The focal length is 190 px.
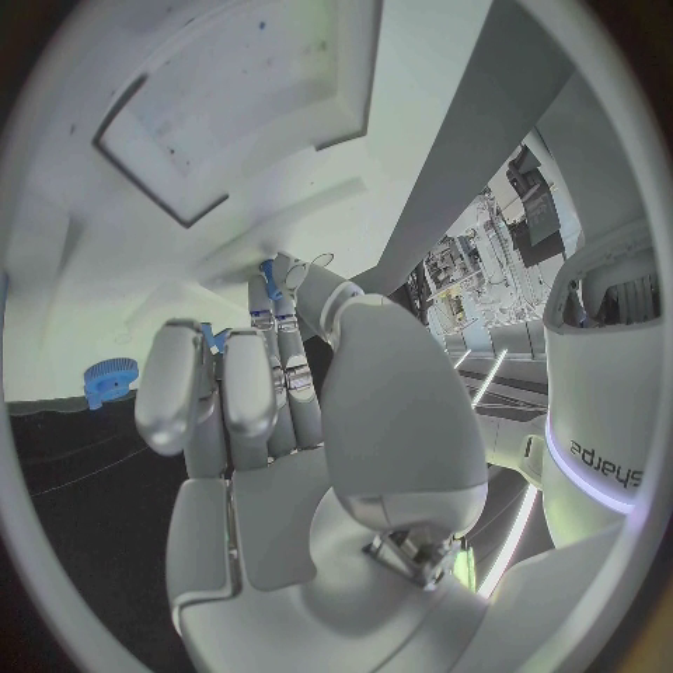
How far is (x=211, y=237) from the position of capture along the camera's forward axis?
0.268 ft

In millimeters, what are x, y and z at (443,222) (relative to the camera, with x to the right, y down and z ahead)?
(169, -135, 234)

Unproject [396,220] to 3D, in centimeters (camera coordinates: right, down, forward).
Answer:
(6.7, -9.4, 17.4)

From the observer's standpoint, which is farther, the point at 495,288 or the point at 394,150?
the point at 495,288

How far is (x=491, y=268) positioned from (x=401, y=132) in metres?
3.458

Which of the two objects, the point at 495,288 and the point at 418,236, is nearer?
the point at 418,236

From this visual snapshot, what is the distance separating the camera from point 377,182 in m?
0.110

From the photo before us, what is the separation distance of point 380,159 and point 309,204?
48mm

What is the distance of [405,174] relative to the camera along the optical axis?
0.113 m

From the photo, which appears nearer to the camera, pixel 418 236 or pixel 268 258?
pixel 268 258

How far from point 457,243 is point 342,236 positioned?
11.262 feet

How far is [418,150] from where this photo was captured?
93mm

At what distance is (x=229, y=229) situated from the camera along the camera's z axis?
8.3 centimetres

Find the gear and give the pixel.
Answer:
(111, 376)

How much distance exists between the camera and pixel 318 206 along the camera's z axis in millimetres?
104

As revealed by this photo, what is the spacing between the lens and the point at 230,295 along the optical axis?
137 mm

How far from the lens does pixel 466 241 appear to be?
2.501 meters
